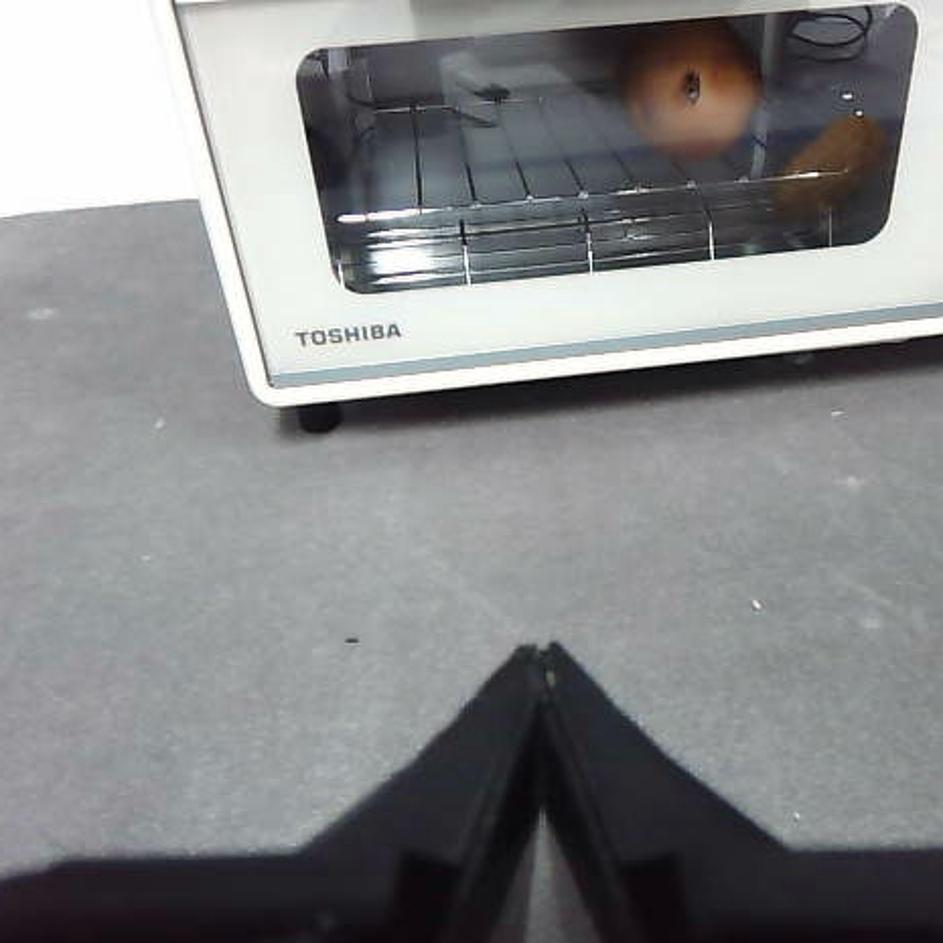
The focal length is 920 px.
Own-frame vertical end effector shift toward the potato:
Up
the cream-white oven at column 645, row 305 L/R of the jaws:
Right
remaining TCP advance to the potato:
26.5 cm
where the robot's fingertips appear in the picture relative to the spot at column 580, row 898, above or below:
Above
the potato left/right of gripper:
Right
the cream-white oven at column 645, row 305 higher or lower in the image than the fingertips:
Higher
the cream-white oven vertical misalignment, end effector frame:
Up: 0.9 cm
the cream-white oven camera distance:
38.1 cm
